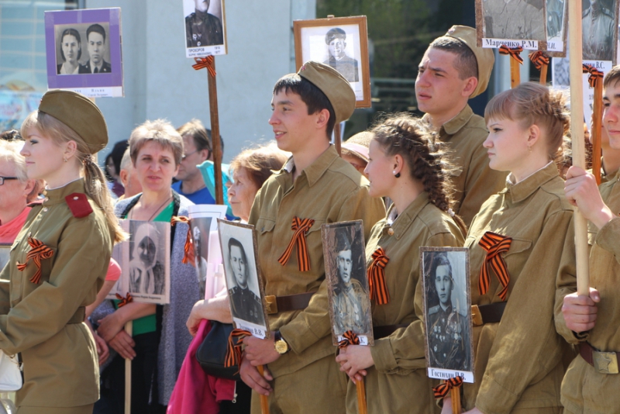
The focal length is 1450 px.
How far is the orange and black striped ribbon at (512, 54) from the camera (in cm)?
602.4
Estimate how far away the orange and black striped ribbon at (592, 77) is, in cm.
502.9
